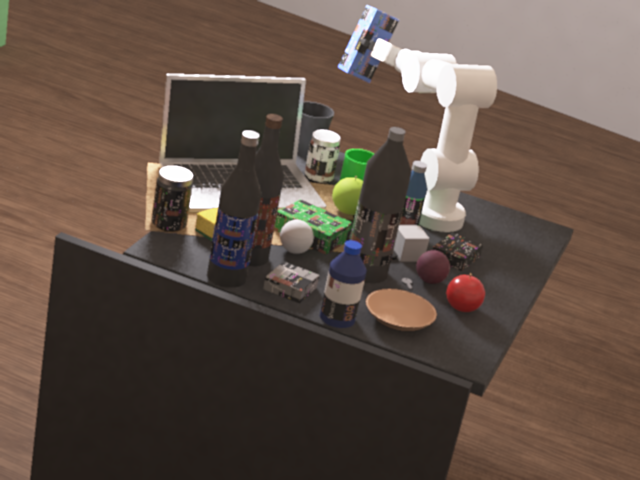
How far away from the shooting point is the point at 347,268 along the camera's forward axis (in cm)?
251.6

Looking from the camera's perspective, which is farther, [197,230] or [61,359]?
[197,230]

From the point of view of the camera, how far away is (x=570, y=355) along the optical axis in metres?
3.891

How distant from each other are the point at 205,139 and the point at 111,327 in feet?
2.387

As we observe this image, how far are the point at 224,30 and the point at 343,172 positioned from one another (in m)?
2.768

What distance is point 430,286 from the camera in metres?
2.769

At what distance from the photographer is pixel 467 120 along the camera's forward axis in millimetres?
2903

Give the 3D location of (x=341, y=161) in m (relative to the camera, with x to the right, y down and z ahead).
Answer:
(0.050, -0.182, 3.224)

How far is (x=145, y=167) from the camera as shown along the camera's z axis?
445.6cm

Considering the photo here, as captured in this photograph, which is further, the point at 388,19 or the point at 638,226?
the point at 638,226

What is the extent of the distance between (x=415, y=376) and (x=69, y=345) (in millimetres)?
646

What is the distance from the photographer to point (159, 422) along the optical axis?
246.3cm

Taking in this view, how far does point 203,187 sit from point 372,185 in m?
0.457

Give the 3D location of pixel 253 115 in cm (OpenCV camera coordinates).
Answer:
(-14.6, -27.4, 306.0)

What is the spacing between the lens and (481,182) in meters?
4.829

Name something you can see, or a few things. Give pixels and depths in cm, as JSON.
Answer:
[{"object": "bowl", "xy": [400, 309], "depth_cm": 265.8}]

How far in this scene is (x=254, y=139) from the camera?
250.7cm

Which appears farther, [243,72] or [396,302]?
[243,72]
